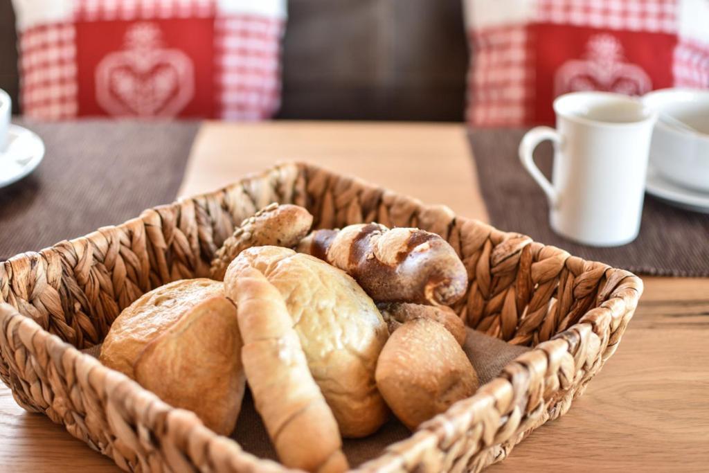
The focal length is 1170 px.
Would you say the spot at (x=349, y=14) or the white ceramic mug at (x=594, y=167) is farther from the camera?
Answer:
The spot at (x=349, y=14).
I'm trying to tell which is farther from the camera, the crusty bread roll at (x=329, y=331) or the mug handle at (x=529, y=158).
Answer:
The mug handle.
Quick check: how far is the crusty bread roll at (x=329, y=331) from the spot at (x=158, y=299), in cm?
Answer:
About 11.3 cm.
What's the depth of the spot at (x=399, y=390) in this frame, in cm?
Answer:
About 60.1 cm.
